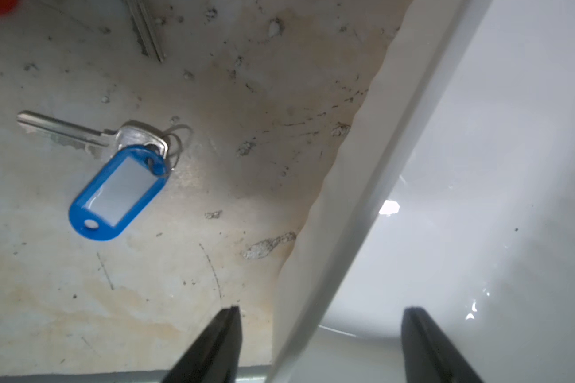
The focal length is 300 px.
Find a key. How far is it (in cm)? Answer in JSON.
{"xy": [99, 143], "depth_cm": 12.2}
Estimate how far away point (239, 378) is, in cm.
17.4
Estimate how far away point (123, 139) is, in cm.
12.3
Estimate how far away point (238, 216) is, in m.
0.145
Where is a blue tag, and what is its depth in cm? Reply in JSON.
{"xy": [129, 181], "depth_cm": 12.7}
